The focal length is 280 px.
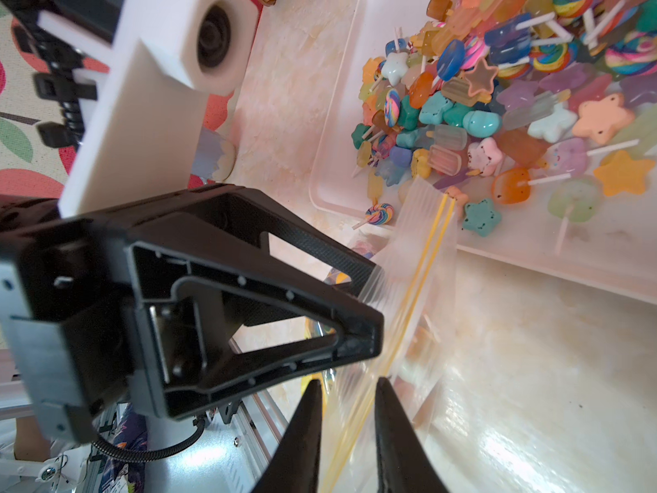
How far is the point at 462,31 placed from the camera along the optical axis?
0.174 metres

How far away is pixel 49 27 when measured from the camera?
0.089 m

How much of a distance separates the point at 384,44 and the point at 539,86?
0.187 metres

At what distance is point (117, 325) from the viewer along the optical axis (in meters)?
0.092

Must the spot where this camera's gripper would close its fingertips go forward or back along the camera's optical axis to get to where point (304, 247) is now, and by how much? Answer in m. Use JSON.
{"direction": "forward", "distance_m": 0.032}

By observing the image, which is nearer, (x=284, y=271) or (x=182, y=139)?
(x=284, y=271)

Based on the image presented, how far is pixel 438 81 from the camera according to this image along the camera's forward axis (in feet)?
0.630

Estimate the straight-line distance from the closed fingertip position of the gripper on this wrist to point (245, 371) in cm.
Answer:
3.6

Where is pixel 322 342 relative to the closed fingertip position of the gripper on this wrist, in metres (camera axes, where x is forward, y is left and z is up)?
(0.000, 0.008, 0.017)

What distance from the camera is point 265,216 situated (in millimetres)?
127

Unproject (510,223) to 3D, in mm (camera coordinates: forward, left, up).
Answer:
(169, -117, 14)

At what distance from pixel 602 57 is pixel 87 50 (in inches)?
8.86

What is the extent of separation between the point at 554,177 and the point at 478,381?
12.4 centimetres

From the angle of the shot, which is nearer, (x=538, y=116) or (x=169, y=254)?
(x=169, y=254)

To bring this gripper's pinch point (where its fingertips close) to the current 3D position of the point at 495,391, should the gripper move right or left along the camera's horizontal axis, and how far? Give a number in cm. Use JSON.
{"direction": "right", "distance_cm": 9.7}

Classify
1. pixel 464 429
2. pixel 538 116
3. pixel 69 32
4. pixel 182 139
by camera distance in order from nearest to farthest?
pixel 69 32
pixel 182 139
pixel 538 116
pixel 464 429

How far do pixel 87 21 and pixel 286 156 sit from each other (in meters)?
0.331

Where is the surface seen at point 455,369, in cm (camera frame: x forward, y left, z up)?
(18.5, -8.7, -7.8)

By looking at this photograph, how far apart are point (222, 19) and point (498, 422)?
0.731 feet

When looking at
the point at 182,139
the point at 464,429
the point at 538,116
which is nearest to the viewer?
the point at 182,139

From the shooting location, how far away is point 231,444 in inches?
15.24

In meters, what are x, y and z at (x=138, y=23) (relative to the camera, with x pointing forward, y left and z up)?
(0.075, 0.050, 0.056)

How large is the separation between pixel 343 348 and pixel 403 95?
20.3cm

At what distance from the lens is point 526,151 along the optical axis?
159mm

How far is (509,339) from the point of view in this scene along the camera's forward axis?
164 millimetres

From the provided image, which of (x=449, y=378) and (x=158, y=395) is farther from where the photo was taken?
(x=449, y=378)

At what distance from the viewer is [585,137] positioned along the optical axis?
0.141 meters
